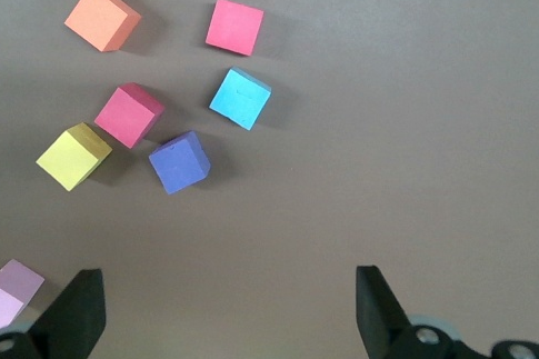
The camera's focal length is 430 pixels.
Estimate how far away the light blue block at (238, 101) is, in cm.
55.5
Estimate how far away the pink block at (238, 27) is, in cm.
53.8
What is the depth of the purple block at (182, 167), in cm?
56.7
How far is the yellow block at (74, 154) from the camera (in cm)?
56.6
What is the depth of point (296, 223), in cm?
64.7
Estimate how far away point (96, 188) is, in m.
0.646
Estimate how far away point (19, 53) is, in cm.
61.2
